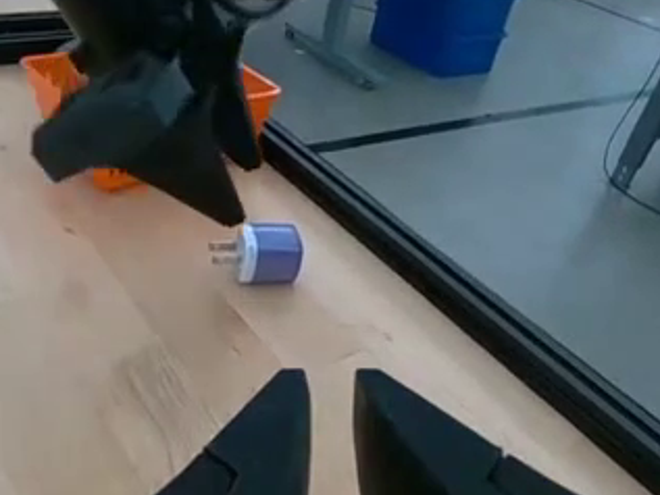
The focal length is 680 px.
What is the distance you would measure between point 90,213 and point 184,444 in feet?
0.626

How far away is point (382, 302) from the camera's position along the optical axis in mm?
406

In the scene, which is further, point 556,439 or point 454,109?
point 454,109

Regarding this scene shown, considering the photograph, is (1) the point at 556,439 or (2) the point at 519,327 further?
(2) the point at 519,327

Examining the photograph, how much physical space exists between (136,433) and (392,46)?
330.0 cm

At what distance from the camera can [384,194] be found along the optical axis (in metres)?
2.295

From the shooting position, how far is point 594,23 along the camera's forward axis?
4.620 m

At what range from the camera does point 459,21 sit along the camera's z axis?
312.0cm

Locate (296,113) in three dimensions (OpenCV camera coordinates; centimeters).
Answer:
(-13.8, -52.9, 270.1)

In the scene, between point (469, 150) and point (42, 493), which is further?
point (469, 150)

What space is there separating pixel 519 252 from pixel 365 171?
0.593 m

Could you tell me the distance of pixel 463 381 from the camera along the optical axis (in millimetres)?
364

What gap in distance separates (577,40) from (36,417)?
4.468 meters

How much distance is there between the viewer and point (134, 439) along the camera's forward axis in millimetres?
289

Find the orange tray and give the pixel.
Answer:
[259, 94]

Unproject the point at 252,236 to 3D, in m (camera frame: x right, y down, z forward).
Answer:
(-0.045, -0.006, 0.383)

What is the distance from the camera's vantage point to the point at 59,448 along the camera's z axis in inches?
10.88

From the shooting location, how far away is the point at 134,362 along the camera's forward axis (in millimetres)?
326
